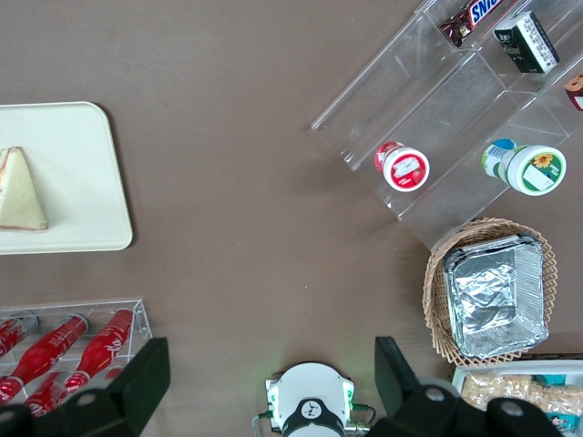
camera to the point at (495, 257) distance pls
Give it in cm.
59.6cm.
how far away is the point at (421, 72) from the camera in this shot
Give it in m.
0.570m.
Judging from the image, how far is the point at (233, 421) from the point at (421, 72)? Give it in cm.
80.9cm.
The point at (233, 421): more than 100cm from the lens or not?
No.
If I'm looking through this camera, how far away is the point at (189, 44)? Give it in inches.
21.9in.
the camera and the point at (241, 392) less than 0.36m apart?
No.
